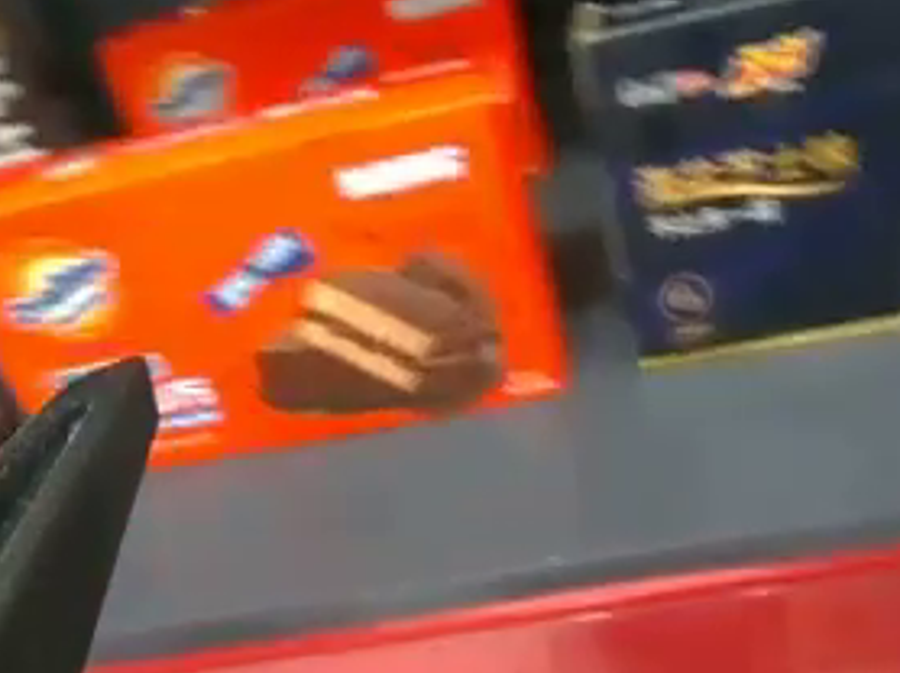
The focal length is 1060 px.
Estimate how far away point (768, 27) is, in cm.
27.2
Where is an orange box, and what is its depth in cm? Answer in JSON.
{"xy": [292, 253], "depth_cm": 30.2}
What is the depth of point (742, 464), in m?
0.290
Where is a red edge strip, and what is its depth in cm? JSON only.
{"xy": [895, 626], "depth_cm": 26.1}
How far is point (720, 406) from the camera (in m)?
0.313
